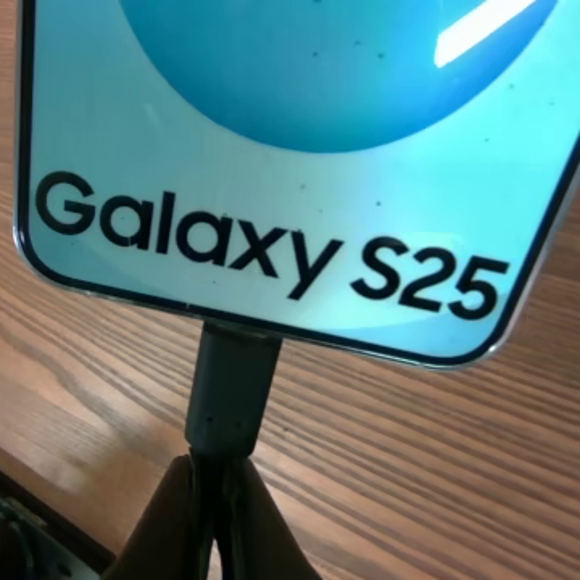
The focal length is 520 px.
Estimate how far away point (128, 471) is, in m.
0.377
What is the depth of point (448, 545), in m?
0.266
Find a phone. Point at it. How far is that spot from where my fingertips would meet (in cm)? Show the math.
Where the fingertips would meet: at (212, 480), depth ~ 9.5 cm
Phone: at (303, 160), depth ~ 6.3 cm
Forward = object depth - fingertip depth = 6.3 - 9.5 = -3.2 cm
Right of the fingertips ~ 1.1 cm
Down from the fingertips ~ -5.0 cm
Straight-line distance = sqrt(forward**2 + right**2 + down**2) = sqrt((-3.2)**2 + 1.1**2 + (-5.0)**2) = 6.0 cm
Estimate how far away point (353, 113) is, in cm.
6.0
